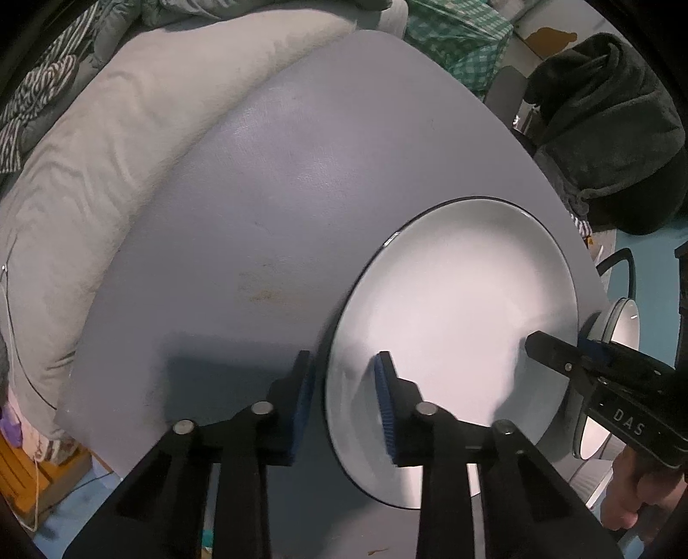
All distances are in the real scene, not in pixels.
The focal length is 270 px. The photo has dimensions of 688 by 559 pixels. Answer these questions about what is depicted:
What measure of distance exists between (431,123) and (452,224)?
0.256 feet

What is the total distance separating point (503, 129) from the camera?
0.505 feet

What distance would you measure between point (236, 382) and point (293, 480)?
0.238 ft

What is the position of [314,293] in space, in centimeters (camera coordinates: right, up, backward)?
(-1.4, -0.2, -12.7)

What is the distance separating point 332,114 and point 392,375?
139 millimetres

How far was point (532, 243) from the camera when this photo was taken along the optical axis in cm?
12.6

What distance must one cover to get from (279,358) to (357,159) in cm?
11.1

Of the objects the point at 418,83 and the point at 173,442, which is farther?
the point at 418,83

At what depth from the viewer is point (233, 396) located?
0.120m

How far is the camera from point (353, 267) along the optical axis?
0.130 m

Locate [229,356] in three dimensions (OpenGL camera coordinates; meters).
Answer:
(-0.056, -0.033, -0.119)

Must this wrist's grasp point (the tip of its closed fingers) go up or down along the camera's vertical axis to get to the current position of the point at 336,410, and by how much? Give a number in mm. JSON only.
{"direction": "down", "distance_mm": 19}

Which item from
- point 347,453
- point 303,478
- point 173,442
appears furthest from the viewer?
point 303,478

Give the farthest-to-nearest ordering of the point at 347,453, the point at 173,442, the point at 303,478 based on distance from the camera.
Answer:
the point at 303,478 > the point at 347,453 > the point at 173,442

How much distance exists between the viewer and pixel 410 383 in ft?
0.315

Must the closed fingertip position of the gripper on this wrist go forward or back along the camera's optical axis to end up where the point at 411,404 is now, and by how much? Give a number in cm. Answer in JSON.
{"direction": "back", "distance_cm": 4.7}

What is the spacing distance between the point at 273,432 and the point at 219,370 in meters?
0.062

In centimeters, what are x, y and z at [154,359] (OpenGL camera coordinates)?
(-10.0, -3.7, -11.0)

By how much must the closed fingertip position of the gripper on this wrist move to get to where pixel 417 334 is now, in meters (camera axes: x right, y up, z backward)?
(0.038, 0.012, -0.001)

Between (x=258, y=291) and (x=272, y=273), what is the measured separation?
0.037 feet

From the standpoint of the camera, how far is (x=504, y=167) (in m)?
0.152

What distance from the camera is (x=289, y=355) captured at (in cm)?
12.5

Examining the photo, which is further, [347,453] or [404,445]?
[347,453]

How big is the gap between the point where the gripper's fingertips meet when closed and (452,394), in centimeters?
7.0

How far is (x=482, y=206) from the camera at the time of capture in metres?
0.114

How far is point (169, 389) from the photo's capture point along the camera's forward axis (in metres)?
0.112

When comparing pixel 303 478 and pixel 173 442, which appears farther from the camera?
pixel 303 478
